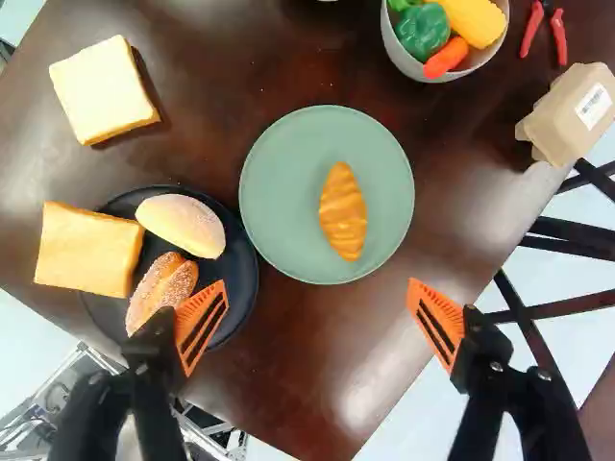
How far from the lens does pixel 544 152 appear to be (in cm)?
32.2

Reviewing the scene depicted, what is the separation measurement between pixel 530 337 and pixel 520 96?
0.468 meters

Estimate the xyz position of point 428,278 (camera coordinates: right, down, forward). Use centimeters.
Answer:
(18.2, 6.3, 37.4)

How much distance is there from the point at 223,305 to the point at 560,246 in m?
0.645

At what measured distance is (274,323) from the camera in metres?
0.369

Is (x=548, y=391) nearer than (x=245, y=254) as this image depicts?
Yes

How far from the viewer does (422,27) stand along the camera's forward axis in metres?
0.259

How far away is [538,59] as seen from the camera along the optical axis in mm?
346

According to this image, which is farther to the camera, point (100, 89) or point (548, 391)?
point (100, 89)

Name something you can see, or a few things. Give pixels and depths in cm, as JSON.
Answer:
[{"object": "dark wooden counter", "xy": [361, 361], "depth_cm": 38.3}, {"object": "pale bun", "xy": [184, 226], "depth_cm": 28.3}, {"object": "carton", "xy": [562, 113], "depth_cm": 28.6}, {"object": "black plate", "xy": [246, 305], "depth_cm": 34.9}, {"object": "scored roll", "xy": [158, 291], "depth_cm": 28.8}, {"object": "golden croissant", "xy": [343, 210], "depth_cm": 31.7}]

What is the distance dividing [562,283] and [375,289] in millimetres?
1493

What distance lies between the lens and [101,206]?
1.046ft

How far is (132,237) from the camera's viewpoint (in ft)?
1.000

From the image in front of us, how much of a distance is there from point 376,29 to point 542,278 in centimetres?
148.9

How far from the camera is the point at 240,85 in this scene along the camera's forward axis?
31.9 centimetres

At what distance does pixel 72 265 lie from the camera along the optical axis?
29.3 cm

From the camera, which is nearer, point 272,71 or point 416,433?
point 272,71

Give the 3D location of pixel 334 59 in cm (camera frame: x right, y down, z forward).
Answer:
(2.6, -26.0, 32.7)
